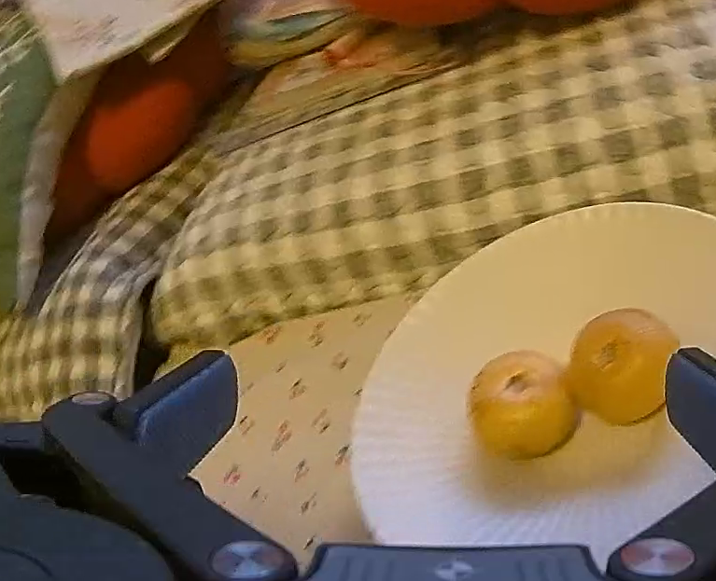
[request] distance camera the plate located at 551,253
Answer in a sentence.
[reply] That's 35.6 cm.
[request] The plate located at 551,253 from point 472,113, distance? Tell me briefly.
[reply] Best guess: 12.9 cm.
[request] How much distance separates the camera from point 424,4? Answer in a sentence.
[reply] Its depth is about 45.0 cm.
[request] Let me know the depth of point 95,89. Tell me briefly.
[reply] 64.5 cm or so.
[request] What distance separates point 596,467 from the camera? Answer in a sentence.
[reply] It's 29.3 cm away.
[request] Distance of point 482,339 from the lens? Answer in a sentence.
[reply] Point 482,339 sits about 35.9 cm away.
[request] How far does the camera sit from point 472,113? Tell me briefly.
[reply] About 43.7 cm.
